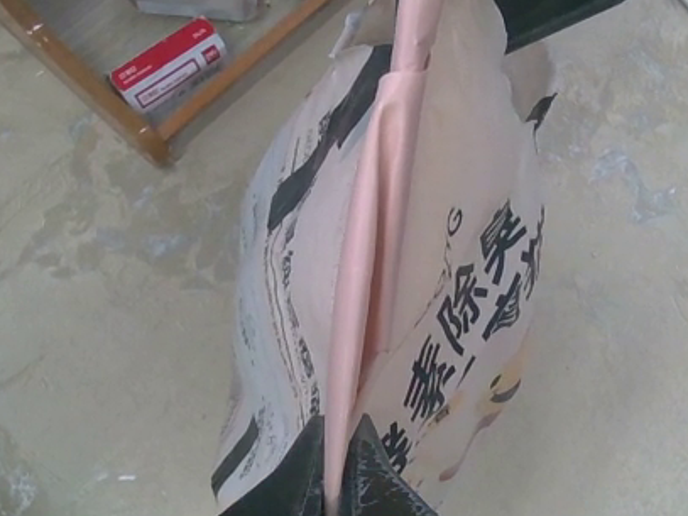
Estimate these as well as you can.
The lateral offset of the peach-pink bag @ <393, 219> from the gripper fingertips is 0.011 m to the right.
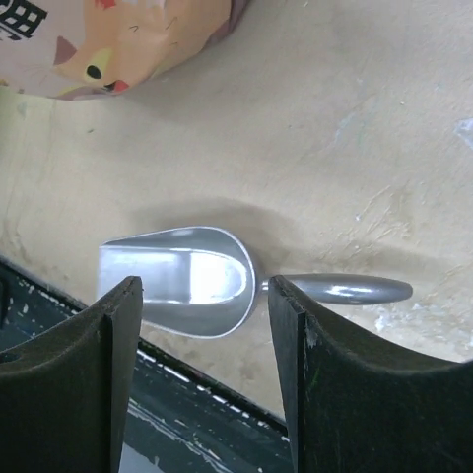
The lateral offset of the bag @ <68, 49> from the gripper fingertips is 0.071 m to the left.
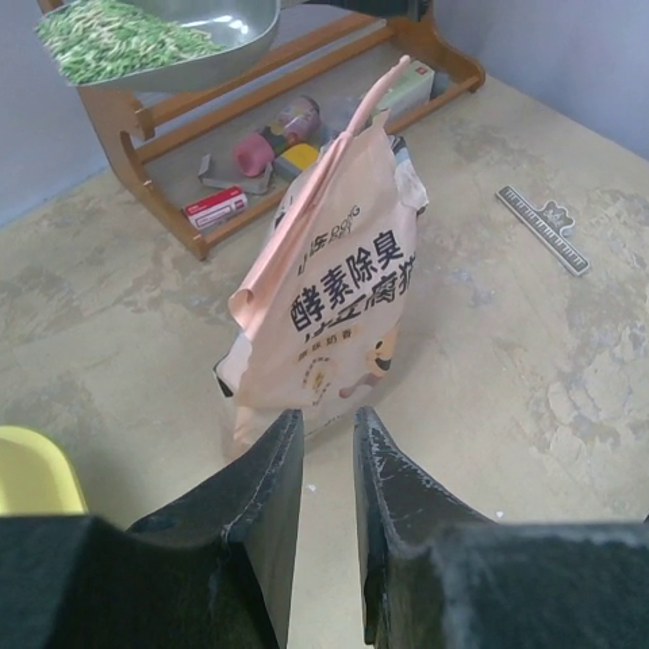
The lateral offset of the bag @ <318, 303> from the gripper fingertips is 0.015 m to the left.
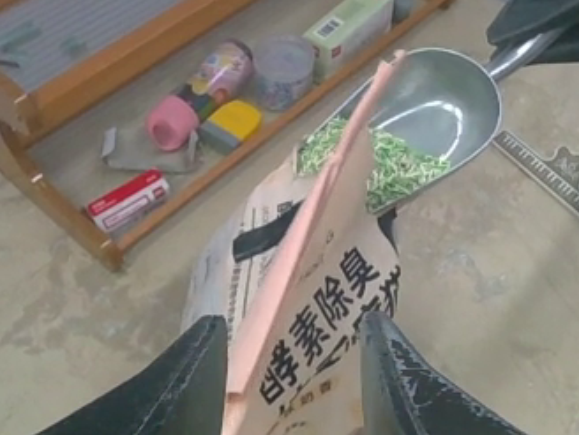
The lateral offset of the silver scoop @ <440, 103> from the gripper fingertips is 0.081 m to the right.
